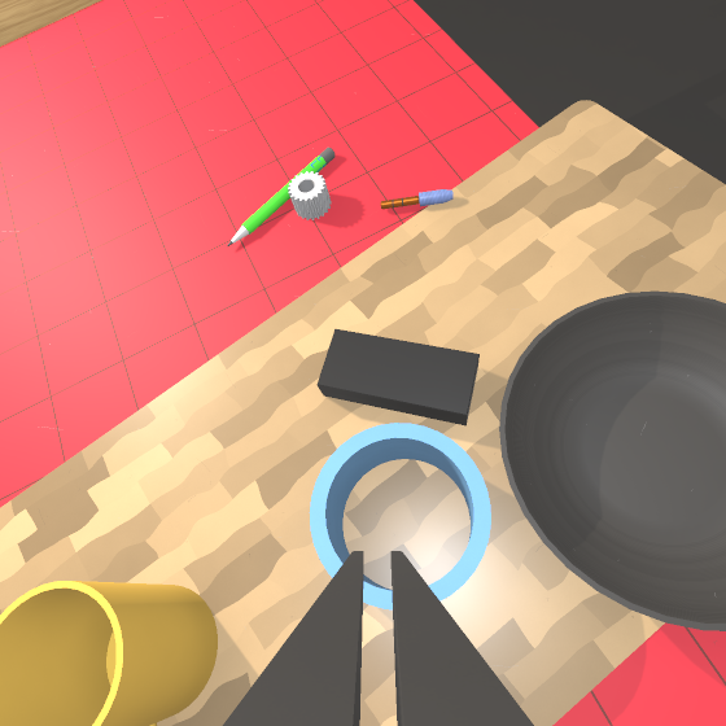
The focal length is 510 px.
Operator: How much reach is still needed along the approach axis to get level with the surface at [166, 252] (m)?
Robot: 0.301 m
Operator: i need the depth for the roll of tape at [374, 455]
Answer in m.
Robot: 0.301 m
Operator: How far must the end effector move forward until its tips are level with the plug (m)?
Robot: 0.283 m
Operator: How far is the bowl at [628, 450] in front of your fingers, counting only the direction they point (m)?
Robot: 0.157 m
